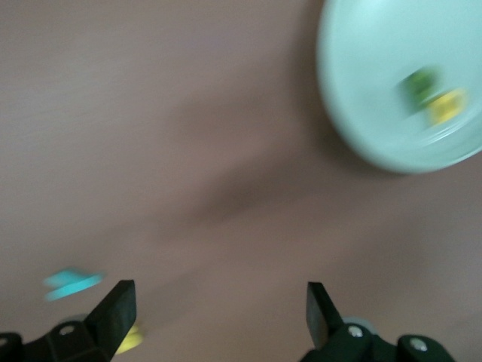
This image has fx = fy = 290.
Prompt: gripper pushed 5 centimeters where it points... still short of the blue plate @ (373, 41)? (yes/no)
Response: Yes.

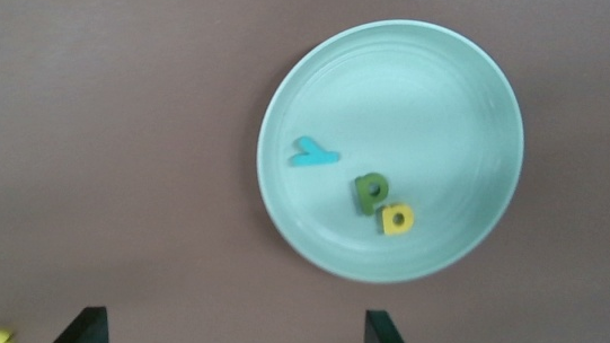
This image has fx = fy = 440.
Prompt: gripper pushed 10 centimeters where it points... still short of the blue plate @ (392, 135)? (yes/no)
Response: Yes.

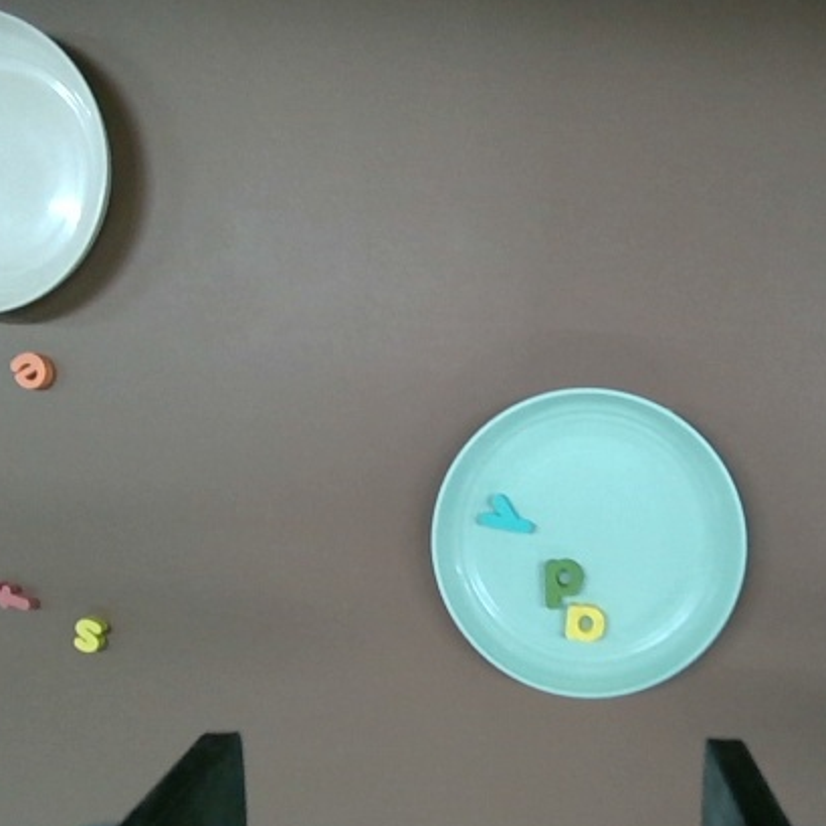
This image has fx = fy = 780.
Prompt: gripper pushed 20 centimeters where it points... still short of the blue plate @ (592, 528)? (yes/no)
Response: Yes.

